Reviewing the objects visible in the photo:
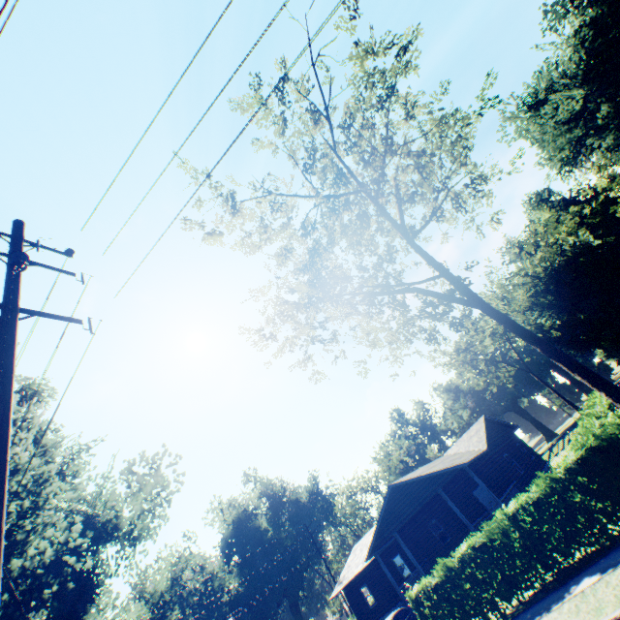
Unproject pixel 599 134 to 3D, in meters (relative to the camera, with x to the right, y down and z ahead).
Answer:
(35.62, -21.66, 38.19)

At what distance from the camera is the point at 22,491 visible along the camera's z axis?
11.9 m

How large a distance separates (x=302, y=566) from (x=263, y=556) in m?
12.9

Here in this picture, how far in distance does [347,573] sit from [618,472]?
2944 cm

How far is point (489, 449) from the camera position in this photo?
2411cm

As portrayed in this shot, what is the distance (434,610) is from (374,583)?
803 inches

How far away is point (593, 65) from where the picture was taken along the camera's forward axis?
1543 inches

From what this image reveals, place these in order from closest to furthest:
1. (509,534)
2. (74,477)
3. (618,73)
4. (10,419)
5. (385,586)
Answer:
1. (10,419)
2. (509,534)
3. (74,477)
4. (385,586)
5. (618,73)

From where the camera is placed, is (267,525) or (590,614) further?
(267,525)

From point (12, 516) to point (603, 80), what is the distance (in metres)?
62.5

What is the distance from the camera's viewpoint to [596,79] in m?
36.2

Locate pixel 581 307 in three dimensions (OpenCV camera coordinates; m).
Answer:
(33.06, -0.29, 37.72)

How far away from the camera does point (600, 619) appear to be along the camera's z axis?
6902mm

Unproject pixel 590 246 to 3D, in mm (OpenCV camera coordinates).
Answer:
(37912, -8578, 41906)

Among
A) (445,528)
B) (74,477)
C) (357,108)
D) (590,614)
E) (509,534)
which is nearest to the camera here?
(590,614)

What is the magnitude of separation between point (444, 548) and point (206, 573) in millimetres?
73242

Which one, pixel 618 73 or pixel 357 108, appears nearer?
pixel 357 108

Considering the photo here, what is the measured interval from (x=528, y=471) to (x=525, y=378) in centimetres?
6038

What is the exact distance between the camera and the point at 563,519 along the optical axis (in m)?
10.1

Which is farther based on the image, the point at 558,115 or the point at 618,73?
the point at 558,115

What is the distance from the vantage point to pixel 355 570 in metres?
28.6

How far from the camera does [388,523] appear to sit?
22.6 metres

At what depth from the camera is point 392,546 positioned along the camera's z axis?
27.1 metres
